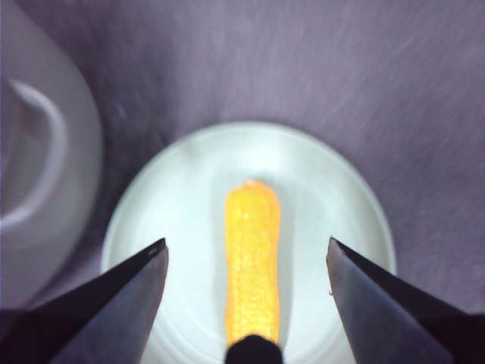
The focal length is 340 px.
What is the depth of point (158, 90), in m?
0.299
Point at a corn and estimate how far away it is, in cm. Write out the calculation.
Pixel: (252, 258)
Opposite edges: (226, 263), (276, 263)
Span in the image = 276 - 226 = 50 px
True span ~ 3.4 cm
Depth = focal length * true span / span in the image = 340 * 3.4 / 50 = 23.1 cm
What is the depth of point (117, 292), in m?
0.088
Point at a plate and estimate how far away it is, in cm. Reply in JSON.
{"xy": [342, 189], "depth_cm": 25.4}
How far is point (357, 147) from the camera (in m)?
0.277
